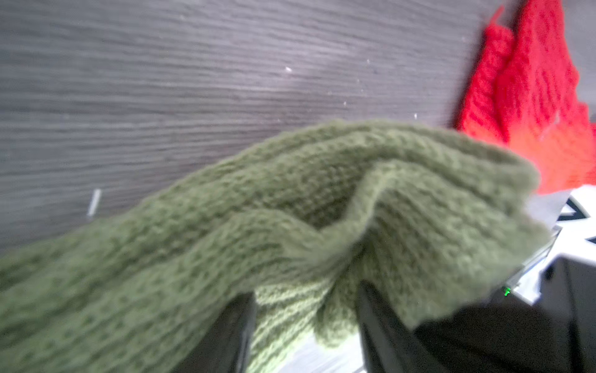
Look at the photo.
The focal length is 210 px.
Q: Is the fabric at (524, 113) located on the left relative to the gripper in this image?
A: No.
Q: What distance along the pointing axis separates the jaws from the fabric at (524, 113)?
A: About 9.9 cm, forward only.
